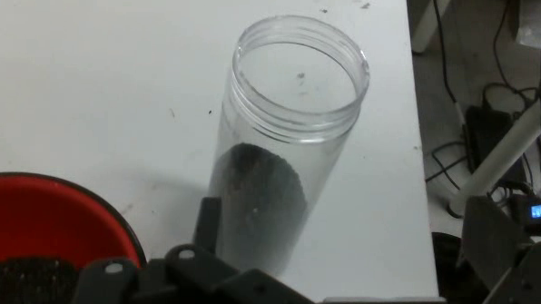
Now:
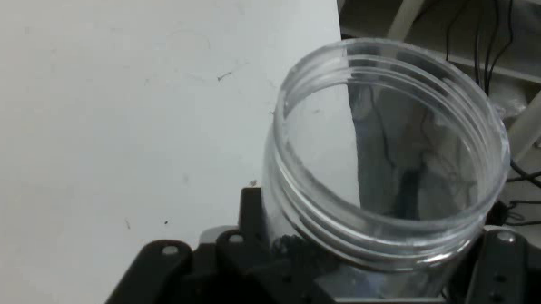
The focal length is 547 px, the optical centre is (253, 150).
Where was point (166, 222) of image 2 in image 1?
[210, 112]
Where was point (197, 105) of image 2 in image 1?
[244, 2]
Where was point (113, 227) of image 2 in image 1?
[159, 115]
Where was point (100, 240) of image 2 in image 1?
[146, 126]
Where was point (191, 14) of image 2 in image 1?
out of view
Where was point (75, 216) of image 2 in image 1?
[122, 104]
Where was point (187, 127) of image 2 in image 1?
[233, 23]
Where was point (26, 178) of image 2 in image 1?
[74, 67]
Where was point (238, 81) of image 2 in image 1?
out of view
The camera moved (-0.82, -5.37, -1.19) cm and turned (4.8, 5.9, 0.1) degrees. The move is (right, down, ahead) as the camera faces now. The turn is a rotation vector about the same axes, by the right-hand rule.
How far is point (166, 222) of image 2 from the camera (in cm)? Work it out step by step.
In image 1: (210, 112)
Lens distortion: small
Without the rotation = (210, 112) rotated by (-4.8, -5.9, -0.1) degrees = (153, 158)
Shift in y = 158 - 222 = -64 px
Pixels from centre = 158 - 150 = 8 px
Depth = (focal length × move down - pixels from centre × move ahead) / shift = (547 × (-5.37) - 8 × (-1.19)) / (-64) = (-2937.39 - (-9.52)) / (-64) = -2927.87 / (-64) = 45.7 cm
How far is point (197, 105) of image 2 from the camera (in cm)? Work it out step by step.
In image 1: (244, 2)
Lens distortion: small
Without the rotation = (244, 2) rotated by (-4.8, -5.9, -0.1) degrees = (188, 49)
Shift in y = 49 - 105 = -56 px
Pixels from centre = 49 - 150 = -101 px
Depth = (focal length × move down - pixels from centre × move ahead) / shift = (547 × (-5.37) - (-101) × (-1.19)) / (-56) = (-2937.39 - 120.19) / (-56) = -3057.58 / (-56) = 54.6 cm
